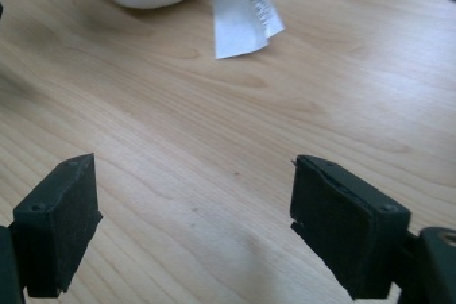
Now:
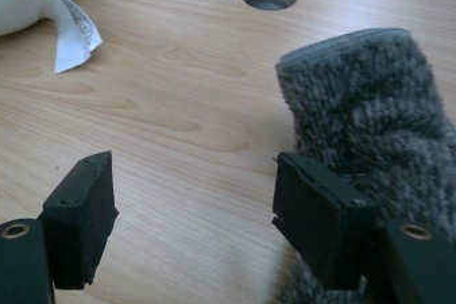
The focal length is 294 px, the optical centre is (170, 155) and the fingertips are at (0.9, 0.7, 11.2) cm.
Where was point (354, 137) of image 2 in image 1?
out of view
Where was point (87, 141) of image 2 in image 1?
[268, 146]
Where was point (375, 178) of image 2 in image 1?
out of view
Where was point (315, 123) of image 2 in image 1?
out of view
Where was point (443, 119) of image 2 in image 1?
out of view
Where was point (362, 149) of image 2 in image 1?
out of view
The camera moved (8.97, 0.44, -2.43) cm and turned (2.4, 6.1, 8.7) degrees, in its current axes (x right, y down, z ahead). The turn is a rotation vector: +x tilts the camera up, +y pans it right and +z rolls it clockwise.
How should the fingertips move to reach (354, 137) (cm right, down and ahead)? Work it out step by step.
Same point in image 1: out of view, so can't triangulate
Estimated depth ~ 13.2 cm
Right of the camera = (x - centre x) * depth / focal length = (354 - 170) * 13.2 / 294 = 8.3 cm
Down from the camera = (y - centre y) * depth / focal length = (137 - 155) * 13.2 / 294 = -0.8 cm
Offset = (right, down, depth) - fingertips = (8.3, -0.8, 13.2) - (0.9, 0.7, 11.2) = (7.4, -1.5, 2.0) cm
Between the fingers? no
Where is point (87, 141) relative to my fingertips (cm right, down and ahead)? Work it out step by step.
Same point in image 1: (268, 146)
Lens distortion: small
Corrected for the turn = (268, 146) rotated by (-2.4, -6.1, -8.7) degrees = (233, 146)
Parallax in x = 233 - 87 = 146 px
Pixels from centre = 233 - 170 = 63 px
Depth = (focal length * move right - pixels from centre * move ahead) / parallax = (294 * 8.97 - 63 * (-2.43)) / 146 = (2637.18 - (-153.09)) / 146 = 2790.27 / 146 = 19.1 cm
Right of the camera = (x - centre x) * depth / focal length = (87 - 170) * 19.1 / 294 = -5.4 cm
Down from the camera = (y - centre y) * depth / focal length = (141 - 155) * 19.1 / 294 = -0.9 cm
Offset = (right, down, depth) - fingertips = (-5.4, -0.9, 19.1) - (0.9, 0.7, 11.2) = (-6.3, -1.6, 7.9) cm
Between the fingers? no
